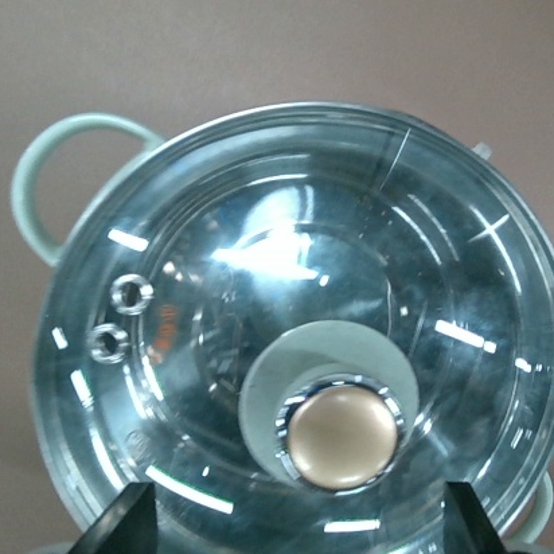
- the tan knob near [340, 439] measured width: 4 cm
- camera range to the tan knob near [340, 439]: 17 cm
